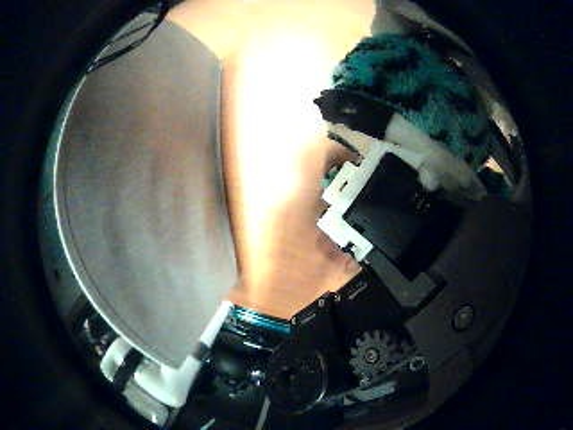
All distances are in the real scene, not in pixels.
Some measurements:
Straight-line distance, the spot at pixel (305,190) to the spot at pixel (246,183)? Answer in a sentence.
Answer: The distance is about 68 millimeters.
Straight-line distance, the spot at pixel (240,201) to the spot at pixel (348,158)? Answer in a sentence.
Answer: The distance is about 130 millimeters.
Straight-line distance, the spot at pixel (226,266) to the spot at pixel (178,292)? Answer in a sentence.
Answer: The distance is about 80 millimeters.
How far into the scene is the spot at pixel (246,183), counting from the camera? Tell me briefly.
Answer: 151 millimeters, roughly.
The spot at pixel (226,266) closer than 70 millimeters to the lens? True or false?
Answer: false
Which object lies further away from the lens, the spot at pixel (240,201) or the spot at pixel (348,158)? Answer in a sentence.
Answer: The spot at pixel (240,201) is the more distant one.
